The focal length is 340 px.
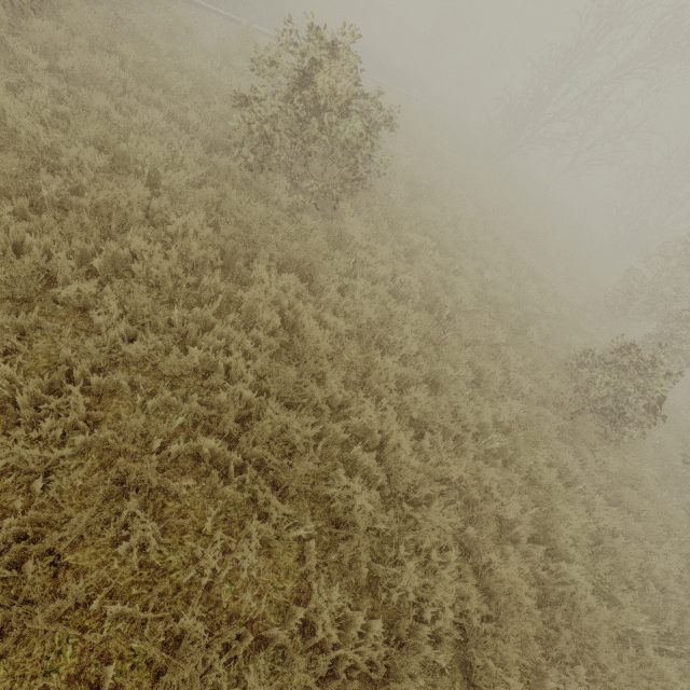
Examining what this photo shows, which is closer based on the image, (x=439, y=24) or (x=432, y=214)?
(x=432, y=214)

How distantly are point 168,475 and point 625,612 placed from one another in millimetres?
6704

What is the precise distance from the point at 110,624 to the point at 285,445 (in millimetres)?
2160

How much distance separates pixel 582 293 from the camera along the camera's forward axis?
43.5 feet

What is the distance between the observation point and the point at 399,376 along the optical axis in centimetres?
581

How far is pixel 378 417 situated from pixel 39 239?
4.71 meters

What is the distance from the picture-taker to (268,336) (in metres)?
5.21

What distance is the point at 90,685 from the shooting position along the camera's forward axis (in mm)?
2508

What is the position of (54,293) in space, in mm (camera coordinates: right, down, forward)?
(-3372, -594, 4004)

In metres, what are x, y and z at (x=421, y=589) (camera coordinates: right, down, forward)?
(0.85, 2.74, 3.87)

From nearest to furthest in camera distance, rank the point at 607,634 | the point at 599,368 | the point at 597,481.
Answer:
1. the point at 607,634
2. the point at 597,481
3. the point at 599,368

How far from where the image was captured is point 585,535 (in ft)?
17.8

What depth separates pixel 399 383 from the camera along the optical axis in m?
5.88

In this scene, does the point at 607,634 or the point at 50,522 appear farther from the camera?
the point at 607,634

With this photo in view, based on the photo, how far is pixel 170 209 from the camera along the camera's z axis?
16.9 ft

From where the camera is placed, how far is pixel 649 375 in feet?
23.4

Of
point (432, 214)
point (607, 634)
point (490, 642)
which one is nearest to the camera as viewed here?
point (490, 642)

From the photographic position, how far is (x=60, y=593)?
8.76ft

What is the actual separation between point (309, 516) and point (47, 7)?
10490mm

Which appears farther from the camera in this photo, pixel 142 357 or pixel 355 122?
pixel 355 122

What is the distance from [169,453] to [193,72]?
845 centimetres
